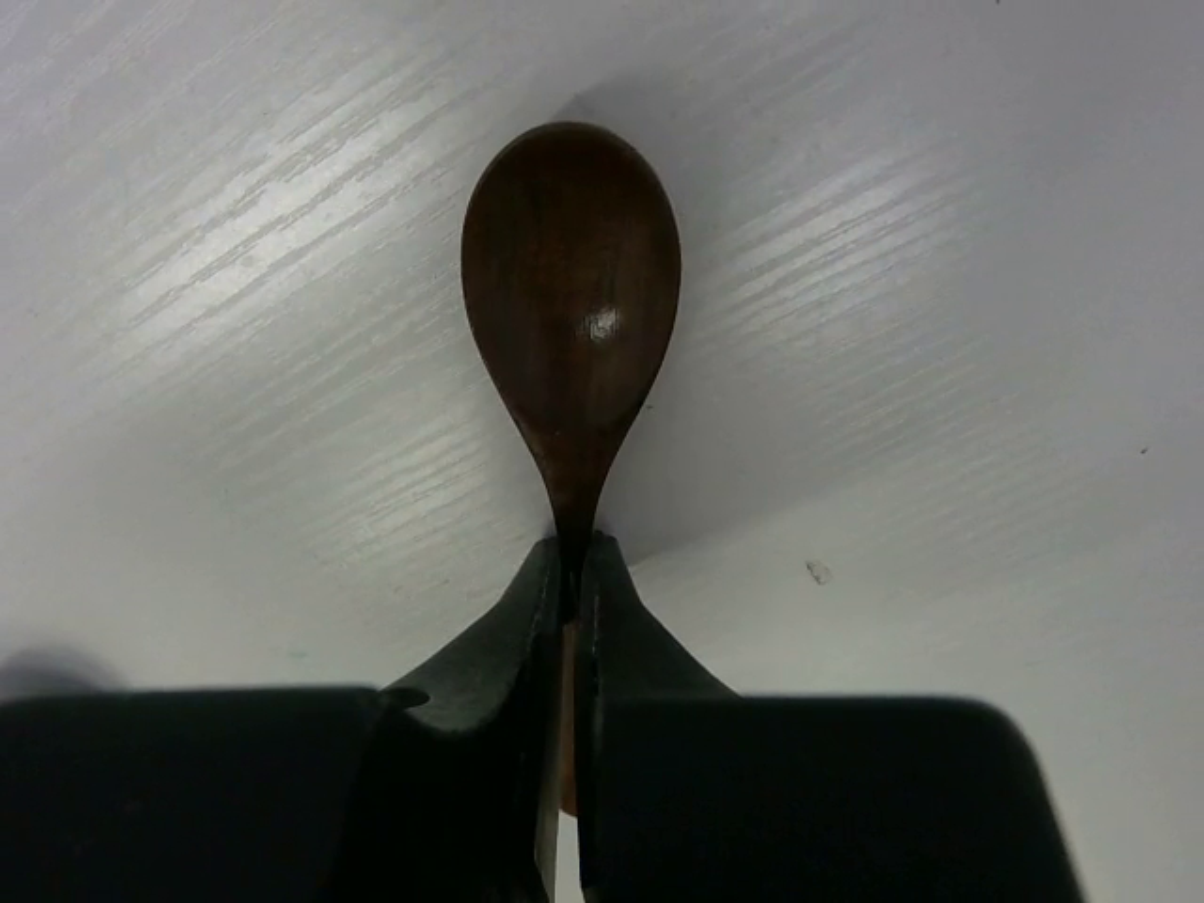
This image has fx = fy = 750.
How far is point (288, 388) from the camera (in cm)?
13.2
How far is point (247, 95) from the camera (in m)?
0.108
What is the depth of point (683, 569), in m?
0.152
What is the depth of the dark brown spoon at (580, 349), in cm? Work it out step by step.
True size: about 2.9 cm
Edges: (490, 372), (673, 326)
Apparent size = sqrt((673 - 490)^2 + (372 - 326)^2) = 189 px
Depth = focal length * true size / apparent size = 750 * 2.9 / 189 = 11.5 cm
